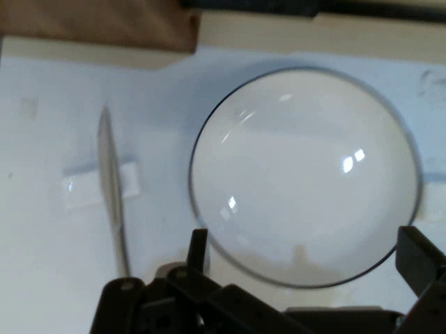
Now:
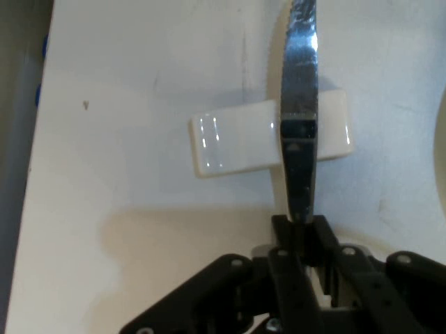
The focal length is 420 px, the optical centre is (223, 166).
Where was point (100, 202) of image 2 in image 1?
[16, 234]
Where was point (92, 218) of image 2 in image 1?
[12, 243]
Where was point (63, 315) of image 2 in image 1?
out of view
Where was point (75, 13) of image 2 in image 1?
[2, 132]
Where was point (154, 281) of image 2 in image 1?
[46, 276]
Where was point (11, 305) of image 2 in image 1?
out of view
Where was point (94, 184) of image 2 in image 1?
[13, 224]
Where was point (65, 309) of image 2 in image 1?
out of view
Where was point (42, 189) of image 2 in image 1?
out of view
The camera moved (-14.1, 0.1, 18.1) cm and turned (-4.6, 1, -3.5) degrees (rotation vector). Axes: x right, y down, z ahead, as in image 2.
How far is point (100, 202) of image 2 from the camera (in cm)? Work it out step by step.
In image 1: (16, 234)
Lens distortion: small
With the camera's turn undone = (16, 234) rotated by (4.6, -1, 3.5) degrees = (6, 187)
Shift in x = 6 − 100 = -94 px
Pixels from centre = 6 − 223 = -217 px
Depth = (focal length × move right − pixels from centre × move ahead) / shift = (420 × (-14.1) − (-217) × 18.1) / (-94) = (-5922 − (-3927.7)) / (-94) = -1994.3 / (-94) = 21.2 cm
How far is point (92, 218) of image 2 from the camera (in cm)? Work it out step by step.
In image 1: (12, 243)
Lens distortion: small
With the camera's turn undone = (12, 243) rotated by (4.6, -1, 3.5) degrees = (2, 196)
Shift in x = 2 − 92 = -90 px
Pixels from centre = 2 − 223 = -221 px
Depth = (focal length × move right − pixels from centre × move ahead) / shift = (420 × (-14.1) − (-221) × 18.1) / (-90) = (-5922 − (-4000.1)) / (-90) = -1921.9 / (-90) = 21.4 cm
